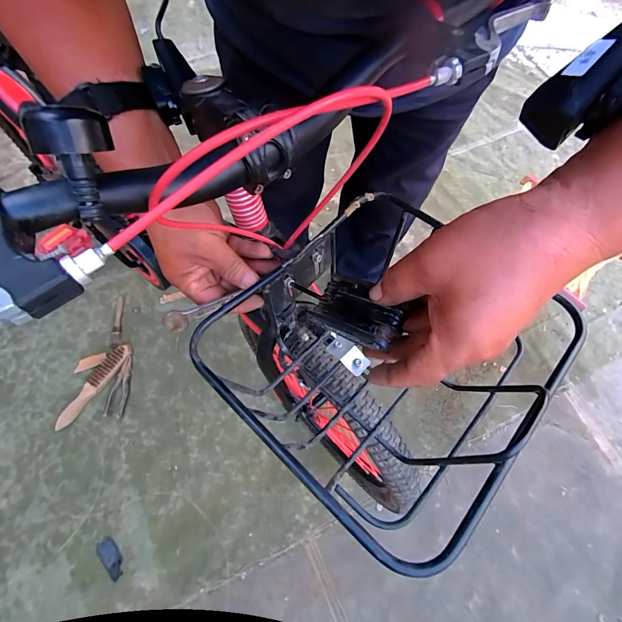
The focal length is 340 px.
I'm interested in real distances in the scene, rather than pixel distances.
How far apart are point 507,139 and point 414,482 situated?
1359 mm

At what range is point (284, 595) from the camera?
77.6 centimetres

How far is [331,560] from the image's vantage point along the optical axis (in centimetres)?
79.8

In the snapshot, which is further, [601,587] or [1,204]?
[601,587]

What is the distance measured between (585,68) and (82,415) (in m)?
1.112

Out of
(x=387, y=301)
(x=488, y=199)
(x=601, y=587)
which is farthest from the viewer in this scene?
(x=488, y=199)

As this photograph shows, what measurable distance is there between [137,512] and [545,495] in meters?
1.008

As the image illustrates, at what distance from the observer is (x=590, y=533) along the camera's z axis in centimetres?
81.8

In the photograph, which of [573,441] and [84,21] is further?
[573,441]

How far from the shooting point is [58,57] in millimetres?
245

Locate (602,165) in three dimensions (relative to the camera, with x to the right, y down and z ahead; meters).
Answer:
(0.133, -0.066, 0.152)

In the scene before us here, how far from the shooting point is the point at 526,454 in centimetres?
89.0

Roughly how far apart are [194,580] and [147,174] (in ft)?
2.998

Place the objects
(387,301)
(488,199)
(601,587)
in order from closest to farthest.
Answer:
(387,301) → (601,587) → (488,199)

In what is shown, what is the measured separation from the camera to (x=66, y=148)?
0.153 metres

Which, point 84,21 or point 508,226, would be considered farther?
point 84,21

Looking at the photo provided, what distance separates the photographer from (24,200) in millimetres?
169

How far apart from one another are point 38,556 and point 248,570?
478 millimetres

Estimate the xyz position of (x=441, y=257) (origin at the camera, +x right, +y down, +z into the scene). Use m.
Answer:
(0.071, -0.029, 0.181)

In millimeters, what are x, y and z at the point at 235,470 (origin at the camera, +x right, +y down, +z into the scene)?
(-194, 408, 871)

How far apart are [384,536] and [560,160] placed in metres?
1.435

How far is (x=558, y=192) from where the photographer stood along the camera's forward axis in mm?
159

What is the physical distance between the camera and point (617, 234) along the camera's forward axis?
151mm
